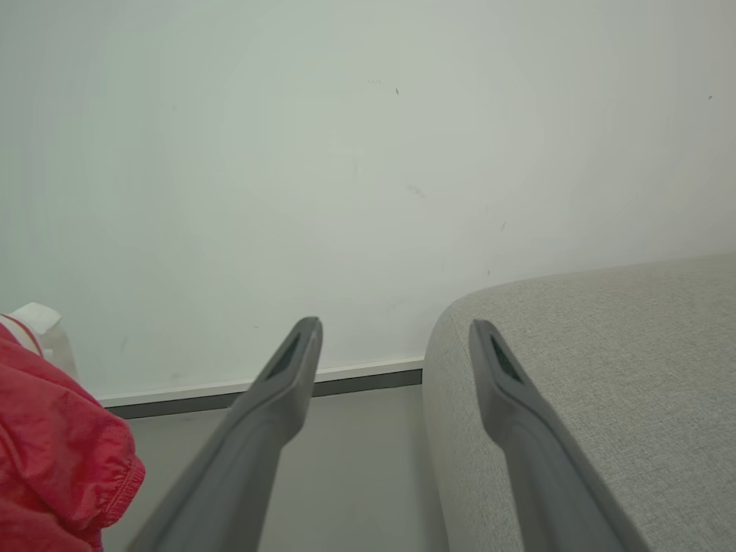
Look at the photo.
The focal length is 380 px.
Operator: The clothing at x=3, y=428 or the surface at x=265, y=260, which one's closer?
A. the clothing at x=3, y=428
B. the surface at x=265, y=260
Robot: A.
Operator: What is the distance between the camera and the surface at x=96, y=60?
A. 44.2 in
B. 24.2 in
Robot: B.
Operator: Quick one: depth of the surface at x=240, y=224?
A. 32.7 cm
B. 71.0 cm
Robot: B.
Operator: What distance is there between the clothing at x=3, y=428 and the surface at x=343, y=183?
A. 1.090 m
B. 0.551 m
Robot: B.
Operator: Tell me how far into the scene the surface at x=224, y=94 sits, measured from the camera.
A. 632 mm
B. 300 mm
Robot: A.
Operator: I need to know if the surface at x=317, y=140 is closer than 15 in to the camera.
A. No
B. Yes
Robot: A.
